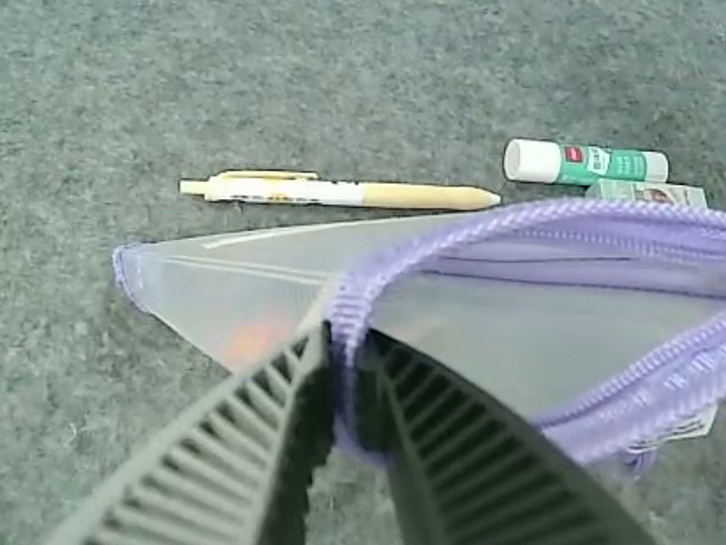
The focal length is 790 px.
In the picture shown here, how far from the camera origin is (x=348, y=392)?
0.427 ft

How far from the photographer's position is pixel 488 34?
1.374 ft

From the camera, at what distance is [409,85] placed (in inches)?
15.40

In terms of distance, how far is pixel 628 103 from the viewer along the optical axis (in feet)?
1.378

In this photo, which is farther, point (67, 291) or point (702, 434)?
point (702, 434)

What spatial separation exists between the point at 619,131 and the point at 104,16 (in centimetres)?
26.2

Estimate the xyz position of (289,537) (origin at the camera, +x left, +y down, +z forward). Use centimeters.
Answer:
(0.9, 3.3, 10.3)

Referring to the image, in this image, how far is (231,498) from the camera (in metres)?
0.095

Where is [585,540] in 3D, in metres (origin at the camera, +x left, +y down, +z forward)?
(-0.023, 0.028, 0.085)

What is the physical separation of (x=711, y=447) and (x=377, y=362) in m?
0.272

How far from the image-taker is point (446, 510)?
0.308 feet

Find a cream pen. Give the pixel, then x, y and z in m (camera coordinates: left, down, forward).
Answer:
(342,193), at (0.009, -0.035, 0.348)

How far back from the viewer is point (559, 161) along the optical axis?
37.4 centimetres

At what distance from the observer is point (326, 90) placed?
1.243 ft

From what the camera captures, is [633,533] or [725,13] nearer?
[633,533]

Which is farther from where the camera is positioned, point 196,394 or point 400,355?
point 196,394

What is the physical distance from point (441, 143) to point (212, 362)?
152 mm
